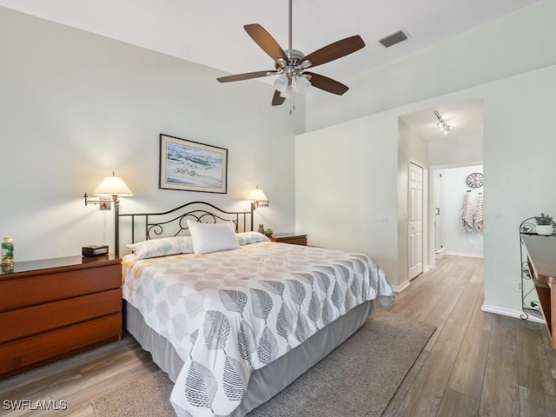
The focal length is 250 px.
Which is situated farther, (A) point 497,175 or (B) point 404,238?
(B) point 404,238

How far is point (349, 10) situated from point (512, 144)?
2.44m

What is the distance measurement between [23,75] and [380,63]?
464 cm

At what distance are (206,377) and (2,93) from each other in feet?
10.1

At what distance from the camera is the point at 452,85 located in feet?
11.6

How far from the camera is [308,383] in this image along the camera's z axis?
5.82ft

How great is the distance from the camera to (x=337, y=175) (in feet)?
14.4

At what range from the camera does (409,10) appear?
9.52 feet

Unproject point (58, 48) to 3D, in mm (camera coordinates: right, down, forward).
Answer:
(-2268, -1657, 2559)

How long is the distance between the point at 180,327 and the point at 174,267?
0.79 metres

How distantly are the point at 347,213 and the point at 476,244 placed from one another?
453 cm

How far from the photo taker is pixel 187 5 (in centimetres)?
270

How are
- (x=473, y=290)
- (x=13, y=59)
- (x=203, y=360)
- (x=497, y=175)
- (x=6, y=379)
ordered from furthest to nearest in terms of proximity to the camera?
1. (x=473, y=290)
2. (x=497, y=175)
3. (x=13, y=59)
4. (x=6, y=379)
5. (x=203, y=360)

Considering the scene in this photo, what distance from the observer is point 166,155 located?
3.27 m

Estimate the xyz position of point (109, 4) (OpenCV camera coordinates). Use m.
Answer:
(-1.77, -2.15, 2.61)

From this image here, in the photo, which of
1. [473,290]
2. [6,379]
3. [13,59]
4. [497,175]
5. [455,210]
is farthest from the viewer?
[455,210]

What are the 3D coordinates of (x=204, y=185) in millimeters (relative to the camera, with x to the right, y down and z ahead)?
(-1086, -341, 3662)

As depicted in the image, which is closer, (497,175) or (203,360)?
(203,360)

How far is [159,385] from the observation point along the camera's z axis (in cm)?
177

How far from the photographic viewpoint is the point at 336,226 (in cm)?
441

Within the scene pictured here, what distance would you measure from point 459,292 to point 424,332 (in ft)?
5.51

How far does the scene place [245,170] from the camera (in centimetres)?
421

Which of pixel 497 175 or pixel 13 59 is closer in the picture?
pixel 13 59
